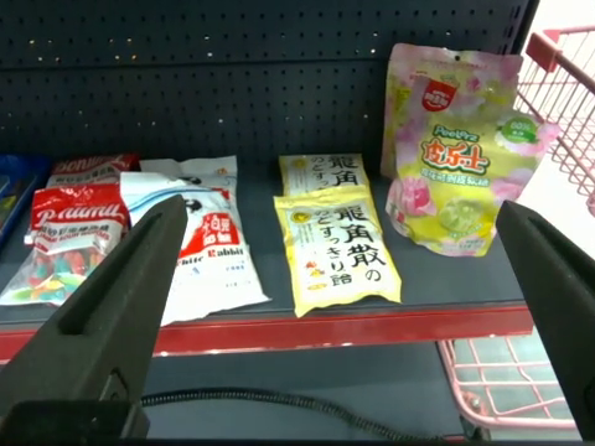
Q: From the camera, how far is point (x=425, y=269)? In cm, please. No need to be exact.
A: About 49 cm.
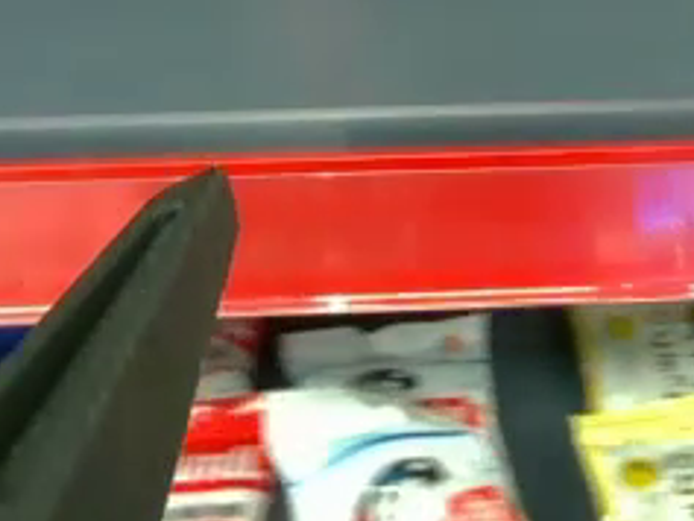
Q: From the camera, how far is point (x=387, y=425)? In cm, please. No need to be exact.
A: About 54 cm.
